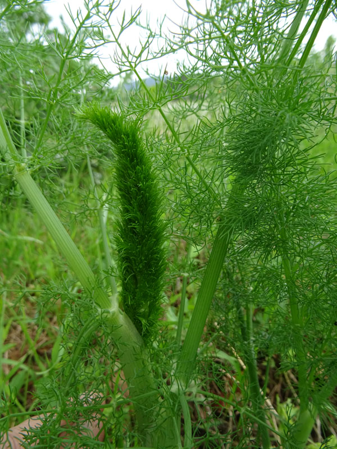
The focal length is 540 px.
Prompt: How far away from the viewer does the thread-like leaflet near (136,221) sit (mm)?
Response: I'd estimate 263 millimetres.

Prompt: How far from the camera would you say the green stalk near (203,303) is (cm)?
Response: It's 27.9 centimetres away.

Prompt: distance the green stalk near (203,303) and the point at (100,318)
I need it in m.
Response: It's about 0.053 metres.

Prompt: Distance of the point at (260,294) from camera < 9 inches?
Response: No

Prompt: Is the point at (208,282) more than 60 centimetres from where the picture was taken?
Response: No

